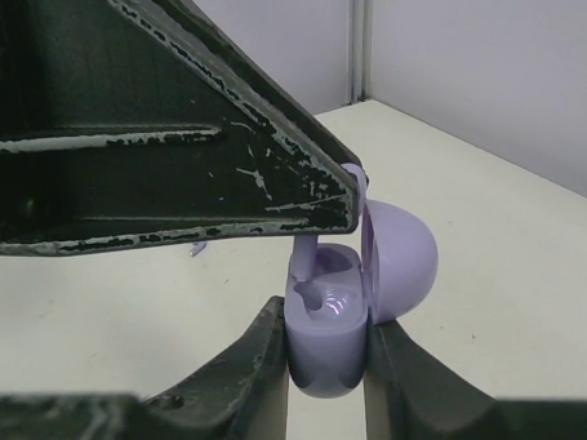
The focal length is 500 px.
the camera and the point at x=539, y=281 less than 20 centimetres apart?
no
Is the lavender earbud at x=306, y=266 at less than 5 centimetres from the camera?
no
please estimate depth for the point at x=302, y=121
13.2 centimetres
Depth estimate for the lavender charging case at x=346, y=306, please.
12.0 centimetres
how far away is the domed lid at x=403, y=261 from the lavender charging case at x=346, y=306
1.8 centimetres
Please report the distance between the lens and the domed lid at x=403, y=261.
11.2 centimetres
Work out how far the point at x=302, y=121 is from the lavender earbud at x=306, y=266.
3.7 centimetres
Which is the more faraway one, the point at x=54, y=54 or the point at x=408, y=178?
the point at x=408, y=178
